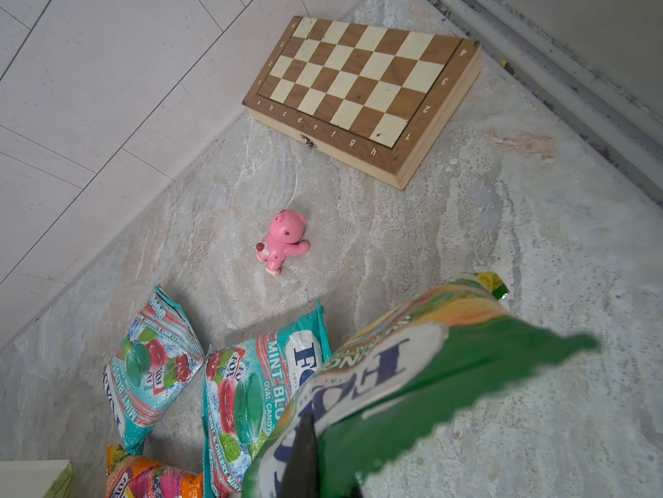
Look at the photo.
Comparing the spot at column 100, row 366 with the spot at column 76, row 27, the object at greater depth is the spot at column 100, row 366.
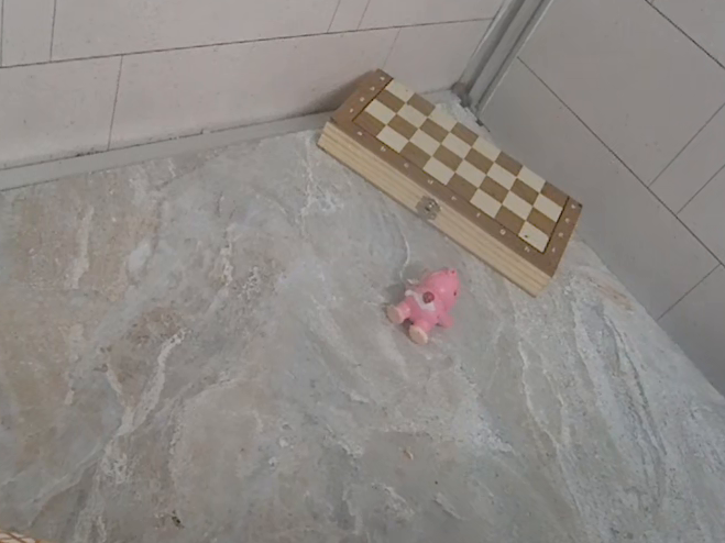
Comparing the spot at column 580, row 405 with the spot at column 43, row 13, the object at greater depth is the spot at column 580, row 405.
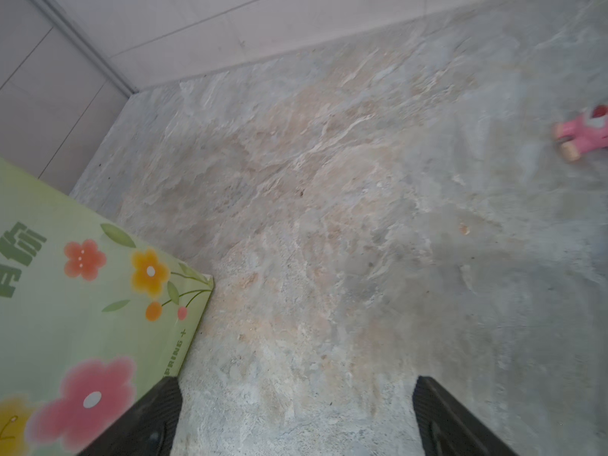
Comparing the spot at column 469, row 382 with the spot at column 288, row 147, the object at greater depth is the spot at column 288, row 147.
